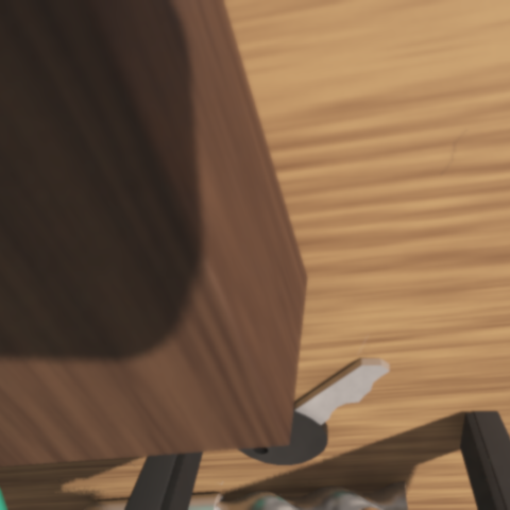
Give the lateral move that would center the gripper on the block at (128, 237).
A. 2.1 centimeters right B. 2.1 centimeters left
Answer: B
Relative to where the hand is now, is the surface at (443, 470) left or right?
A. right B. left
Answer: A
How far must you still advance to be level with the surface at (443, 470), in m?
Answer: 0.005 meters
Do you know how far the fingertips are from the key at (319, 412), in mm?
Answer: 7 millimeters
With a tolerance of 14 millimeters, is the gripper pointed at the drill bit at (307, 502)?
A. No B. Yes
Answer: A
